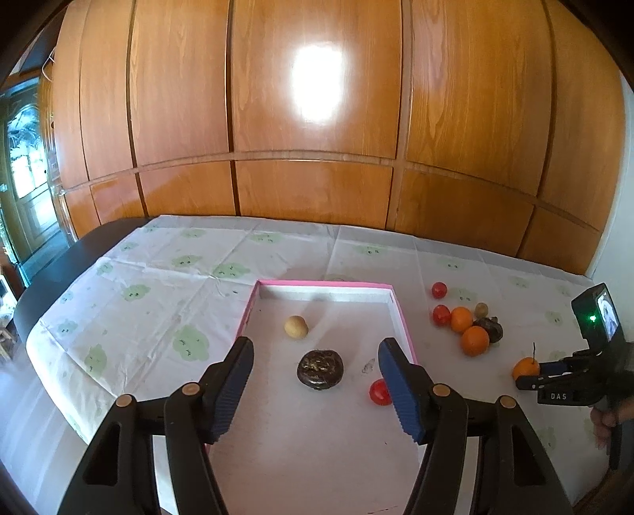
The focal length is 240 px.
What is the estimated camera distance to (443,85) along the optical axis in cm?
32.1

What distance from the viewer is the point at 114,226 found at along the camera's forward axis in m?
0.600

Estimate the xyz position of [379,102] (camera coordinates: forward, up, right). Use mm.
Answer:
(381, 345, 128)

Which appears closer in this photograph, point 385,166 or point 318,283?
point 318,283

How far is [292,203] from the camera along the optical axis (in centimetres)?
55.6

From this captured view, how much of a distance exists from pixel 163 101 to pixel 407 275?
73.2 cm

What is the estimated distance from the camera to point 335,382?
218 mm

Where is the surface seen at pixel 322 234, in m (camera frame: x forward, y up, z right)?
(0.500, 0.086, 0.016)

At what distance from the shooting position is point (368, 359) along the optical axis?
0.846 ft

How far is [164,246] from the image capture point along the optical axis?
0.468 meters

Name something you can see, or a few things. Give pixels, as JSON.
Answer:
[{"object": "pink tray", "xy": [404, 321]}]

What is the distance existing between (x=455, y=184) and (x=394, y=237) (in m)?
0.191

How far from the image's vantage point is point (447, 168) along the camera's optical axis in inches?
16.79

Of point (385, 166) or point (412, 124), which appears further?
point (385, 166)

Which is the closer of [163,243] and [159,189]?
[163,243]

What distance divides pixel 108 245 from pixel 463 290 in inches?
33.51

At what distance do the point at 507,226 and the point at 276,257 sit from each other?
0.555 m

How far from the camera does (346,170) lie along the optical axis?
0.486m
